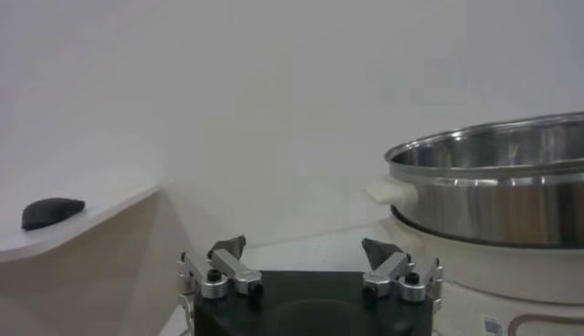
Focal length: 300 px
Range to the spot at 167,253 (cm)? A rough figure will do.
76 cm
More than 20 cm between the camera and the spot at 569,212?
yep
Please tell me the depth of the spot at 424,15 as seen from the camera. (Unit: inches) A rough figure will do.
25 in
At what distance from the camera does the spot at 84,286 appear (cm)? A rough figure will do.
78 cm
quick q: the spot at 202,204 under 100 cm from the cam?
yep
